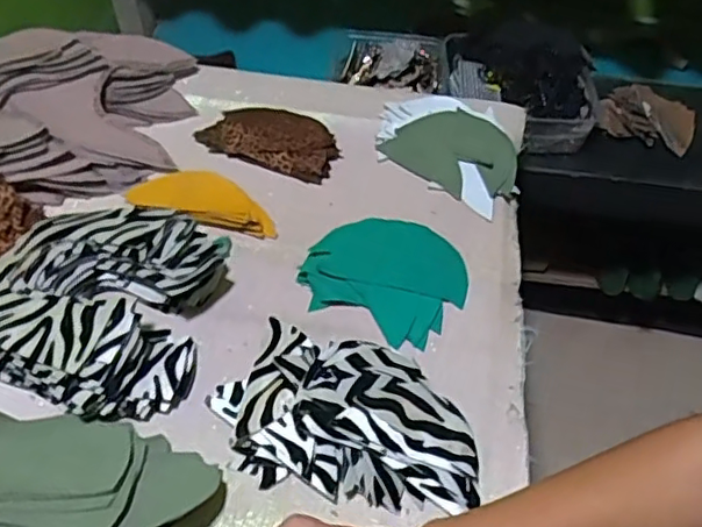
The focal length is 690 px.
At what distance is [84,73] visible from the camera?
72.6 centimetres

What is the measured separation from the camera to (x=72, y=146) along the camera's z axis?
2.271 feet

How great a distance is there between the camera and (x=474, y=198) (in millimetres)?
694

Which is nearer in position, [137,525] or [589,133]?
[137,525]

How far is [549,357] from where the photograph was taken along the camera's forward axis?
1290 mm

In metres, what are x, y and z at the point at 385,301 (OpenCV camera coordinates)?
(0.032, 0.034, 0.616)

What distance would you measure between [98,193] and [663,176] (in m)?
0.690

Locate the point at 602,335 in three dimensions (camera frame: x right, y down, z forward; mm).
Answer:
(543, 155, 1438)

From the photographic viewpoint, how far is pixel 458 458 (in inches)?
20.33

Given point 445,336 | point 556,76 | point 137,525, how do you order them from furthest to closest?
1. point 556,76
2. point 445,336
3. point 137,525

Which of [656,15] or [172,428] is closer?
[172,428]

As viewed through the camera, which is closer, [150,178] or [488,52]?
[150,178]

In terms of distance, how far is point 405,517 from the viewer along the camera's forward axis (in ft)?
1.678

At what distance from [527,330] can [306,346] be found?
0.651 ft

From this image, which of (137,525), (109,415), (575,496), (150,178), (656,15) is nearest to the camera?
(575,496)

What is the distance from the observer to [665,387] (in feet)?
4.203

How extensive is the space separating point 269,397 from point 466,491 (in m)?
0.165

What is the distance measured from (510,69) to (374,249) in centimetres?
37.1

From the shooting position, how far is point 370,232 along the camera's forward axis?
26.08 inches

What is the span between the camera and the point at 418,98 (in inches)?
29.38

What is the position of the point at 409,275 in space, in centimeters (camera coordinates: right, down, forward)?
(5.5, 1.0, 62.6)

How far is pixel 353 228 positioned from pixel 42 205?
289mm

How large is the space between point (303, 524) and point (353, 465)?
0.070 m
